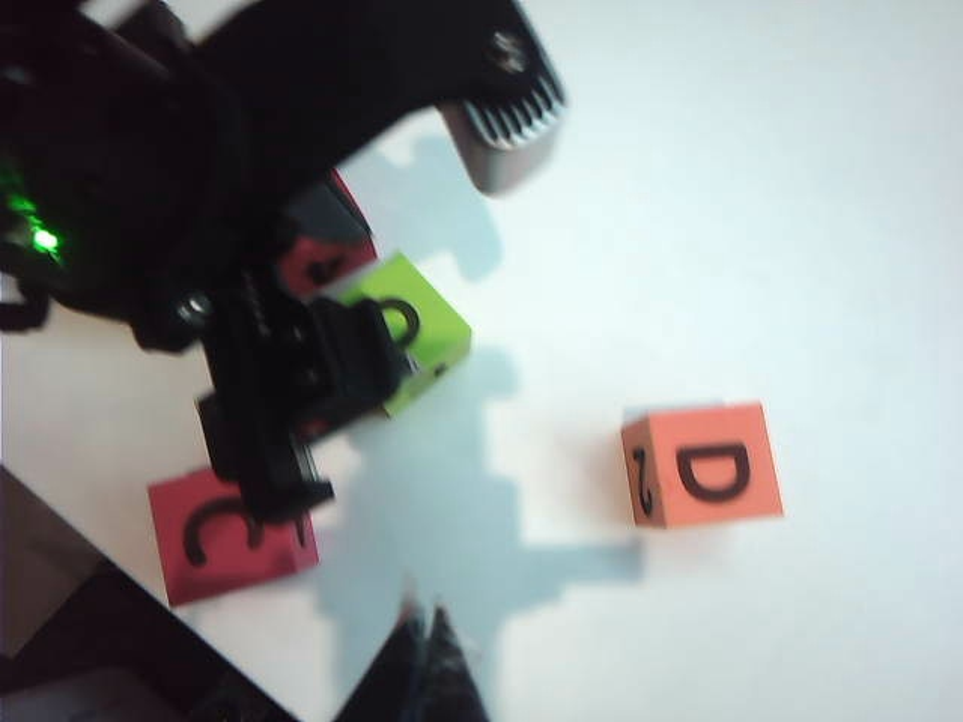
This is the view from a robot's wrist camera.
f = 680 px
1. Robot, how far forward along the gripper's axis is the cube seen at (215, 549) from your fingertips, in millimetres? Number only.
131
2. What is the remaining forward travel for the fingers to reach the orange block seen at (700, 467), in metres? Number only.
0.166
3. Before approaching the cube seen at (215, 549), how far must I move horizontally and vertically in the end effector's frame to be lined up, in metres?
left by 0.104; down by 0.128
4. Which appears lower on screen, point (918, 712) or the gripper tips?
point (918, 712)
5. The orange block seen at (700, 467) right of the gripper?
yes
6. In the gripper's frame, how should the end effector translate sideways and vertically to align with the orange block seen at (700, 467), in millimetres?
right by 95; down by 111
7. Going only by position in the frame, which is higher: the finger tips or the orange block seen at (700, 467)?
the orange block seen at (700, 467)
